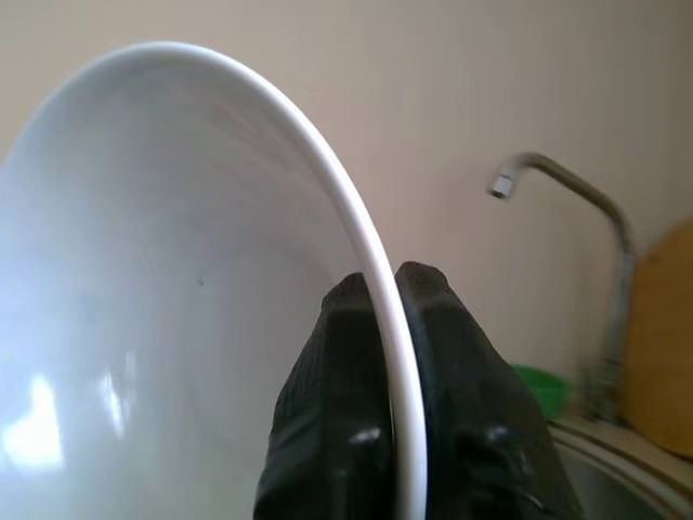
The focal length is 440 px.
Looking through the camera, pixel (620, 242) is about 0.627 m away.
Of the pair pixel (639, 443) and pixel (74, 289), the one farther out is pixel (639, 443).
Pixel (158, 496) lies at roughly 0.133 m from the camera.
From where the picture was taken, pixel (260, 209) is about 0.117 m away.
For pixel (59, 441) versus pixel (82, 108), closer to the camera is pixel (82, 108).
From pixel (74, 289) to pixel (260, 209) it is 0.066 m.
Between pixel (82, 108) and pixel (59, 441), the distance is 0.100 m.
